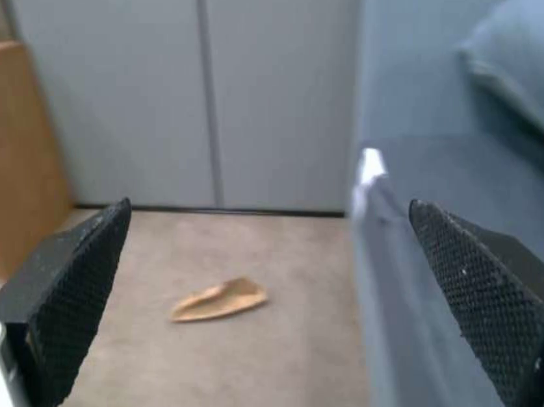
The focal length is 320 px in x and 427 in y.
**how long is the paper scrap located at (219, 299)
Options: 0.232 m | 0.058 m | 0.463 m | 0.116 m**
0.232 m

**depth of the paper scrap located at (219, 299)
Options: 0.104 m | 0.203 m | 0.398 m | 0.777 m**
0.777 m

